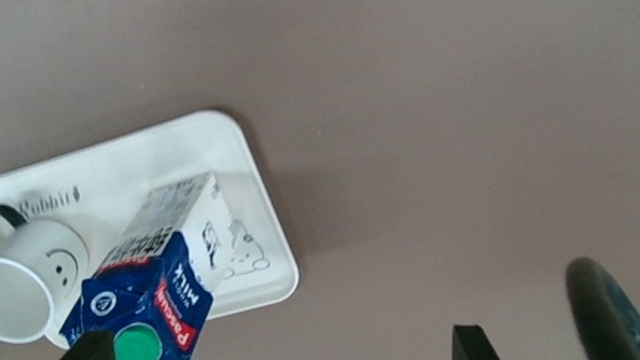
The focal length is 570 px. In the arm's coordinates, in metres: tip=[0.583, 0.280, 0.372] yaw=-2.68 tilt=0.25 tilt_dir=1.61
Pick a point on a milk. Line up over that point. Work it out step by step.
Milk: at (149, 281)
Spot straight below the gripper: (349, 52)
Offset right in the image: about -0.129 m
Offset up in the image: about -0.123 m
Image right, in the arm's axes = (cos(yaw), sin(yaw)) = (cos(-2.68), sin(-2.68)) = (-0.895, -0.445)
Image up, in the arm's axes = (-sin(yaw), cos(yaw)) = (0.445, -0.895)
Move = offset right * image right + offset up * image up = -0.129 * (-0.895, -0.445) + (-0.123) * (0.445, -0.895) = (0.061, 0.167) m
Goal = tip + move = (0.583, 0.280) + (0.061, 0.167) = (0.644, 0.447) m
Distance to move = sqrt(0.061^2 + 0.167^2) = 0.178 m
Lined up already (within 0.02 m)? 0.178 >= 0.02, so no
